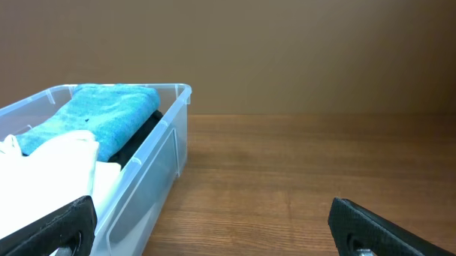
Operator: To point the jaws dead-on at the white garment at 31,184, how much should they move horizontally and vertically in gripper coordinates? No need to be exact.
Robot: left 0.16 meters, down 0.07 meters
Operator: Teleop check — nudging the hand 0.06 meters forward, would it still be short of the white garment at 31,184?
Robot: yes
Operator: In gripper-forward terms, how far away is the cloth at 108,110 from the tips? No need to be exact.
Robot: 0.28 meters
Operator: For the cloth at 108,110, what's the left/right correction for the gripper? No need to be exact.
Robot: left 0.17 meters
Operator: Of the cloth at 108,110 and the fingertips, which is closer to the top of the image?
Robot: the cloth at 108,110
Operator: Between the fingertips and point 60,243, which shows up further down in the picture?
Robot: point 60,243
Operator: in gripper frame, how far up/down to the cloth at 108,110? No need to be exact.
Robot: down 0.07 meters
